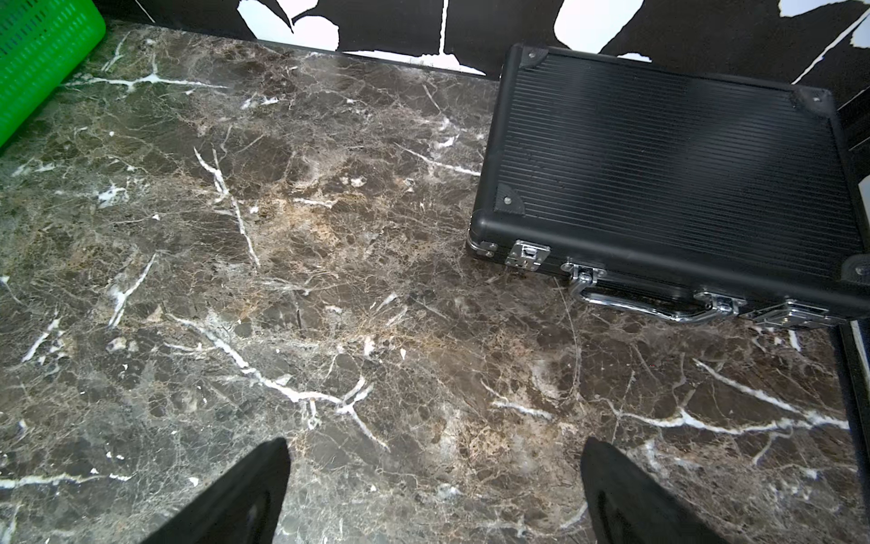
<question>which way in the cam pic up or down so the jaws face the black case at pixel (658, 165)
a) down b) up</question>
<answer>b</answer>
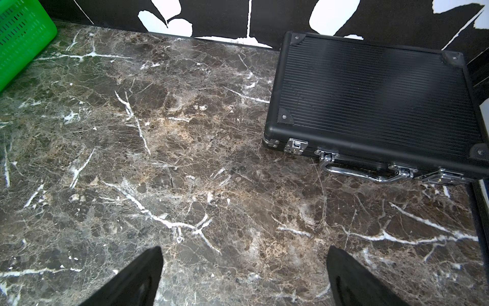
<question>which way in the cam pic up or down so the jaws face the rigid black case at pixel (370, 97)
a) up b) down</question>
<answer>a</answer>
